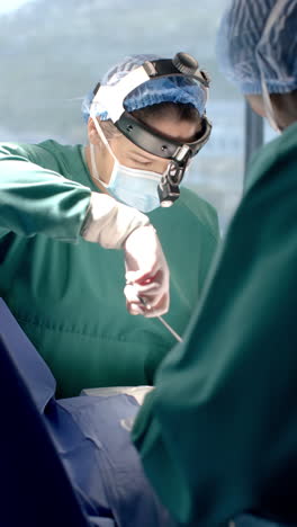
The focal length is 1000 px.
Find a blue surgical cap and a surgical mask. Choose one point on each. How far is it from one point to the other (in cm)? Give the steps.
Blue surgical cap: at (150, 89), depth ≈ 175.6 cm
Surgical mask: at (128, 180), depth ≈ 184.3 cm
Gap in the image plane ≈ 15.7 cm
Depth gap = 184.3 - 175.6 = 8.7 cm
Total distance = √(gap in the image plane² + depth gap²) = √(15.7² + 8.7²) = 17.9 cm
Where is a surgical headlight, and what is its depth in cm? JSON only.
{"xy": [146, 133], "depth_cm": 176.0}
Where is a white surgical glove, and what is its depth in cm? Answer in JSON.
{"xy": [136, 251], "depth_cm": 153.4}
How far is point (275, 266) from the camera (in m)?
1.13
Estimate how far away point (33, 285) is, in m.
1.82
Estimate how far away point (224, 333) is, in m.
1.15
